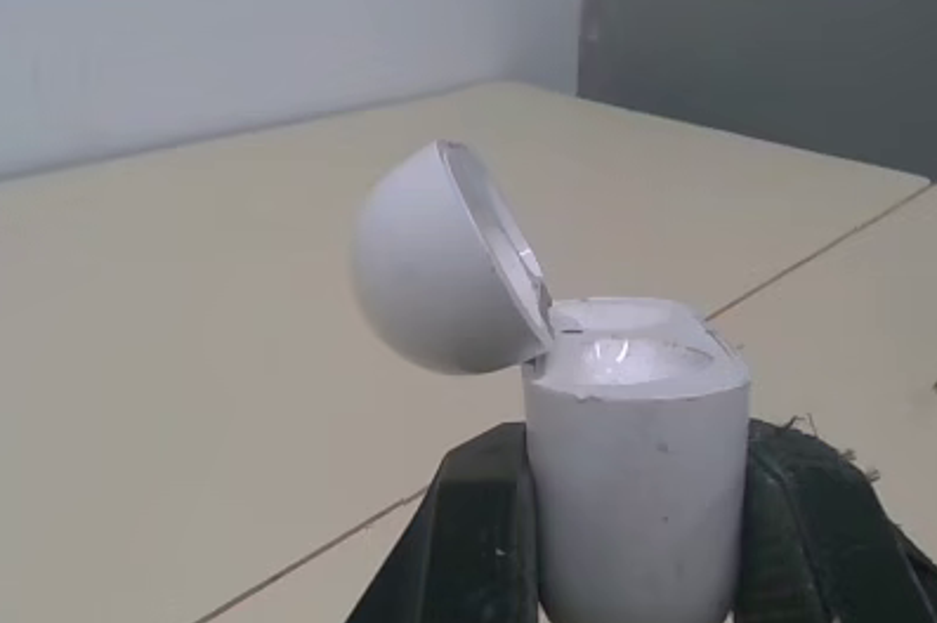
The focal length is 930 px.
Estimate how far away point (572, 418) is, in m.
0.076
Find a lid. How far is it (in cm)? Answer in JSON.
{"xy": [451, 293], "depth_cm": 7.7}
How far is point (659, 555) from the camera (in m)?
0.077
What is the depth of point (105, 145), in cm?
56.9
